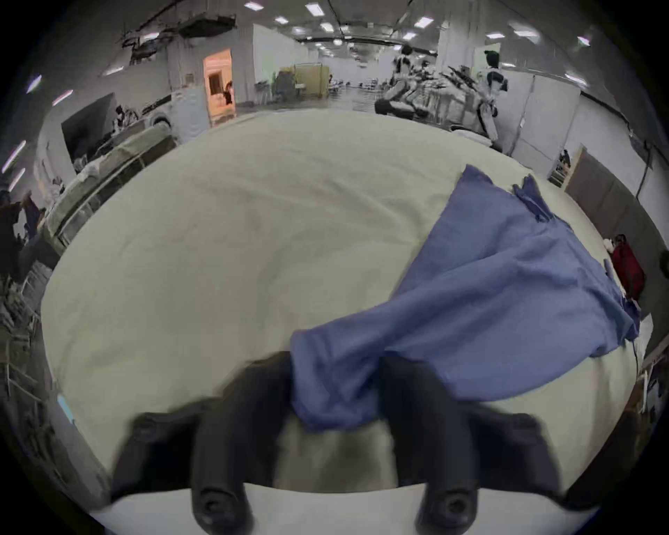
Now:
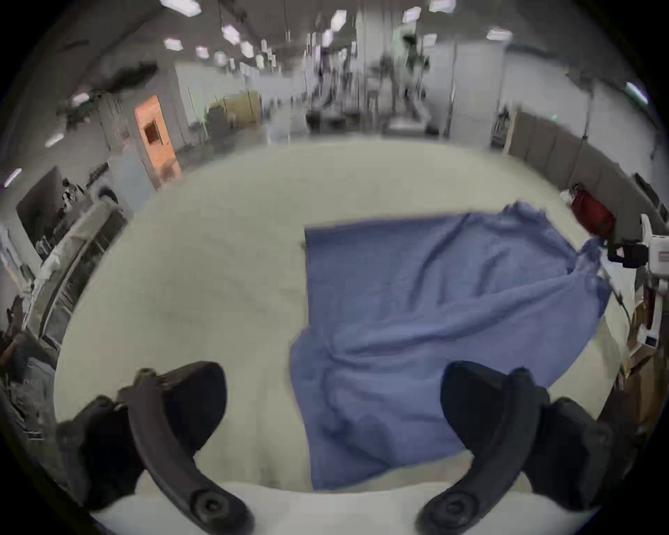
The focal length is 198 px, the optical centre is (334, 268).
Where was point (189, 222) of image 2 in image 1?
[266, 140]
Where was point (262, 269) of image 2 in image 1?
[360, 183]
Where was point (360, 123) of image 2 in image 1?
[426, 122]
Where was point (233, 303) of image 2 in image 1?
[325, 200]
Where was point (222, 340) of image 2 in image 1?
[305, 229]
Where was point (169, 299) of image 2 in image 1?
[235, 188]
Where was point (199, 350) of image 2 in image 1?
[269, 235]
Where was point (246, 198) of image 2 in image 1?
[332, 135]
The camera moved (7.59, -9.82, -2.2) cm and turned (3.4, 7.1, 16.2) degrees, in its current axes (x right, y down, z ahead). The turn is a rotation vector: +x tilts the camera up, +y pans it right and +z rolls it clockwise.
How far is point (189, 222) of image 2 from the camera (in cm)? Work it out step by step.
In image 1: (266, 140)
Lens distortion: too large to triangulate
Estimated depth ≈ 39.0 cm
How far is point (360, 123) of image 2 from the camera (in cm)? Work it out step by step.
In image 1: (426, 122)
Lens distortion: too large to triangulate
Estimated depth ≈ 359.7 cm
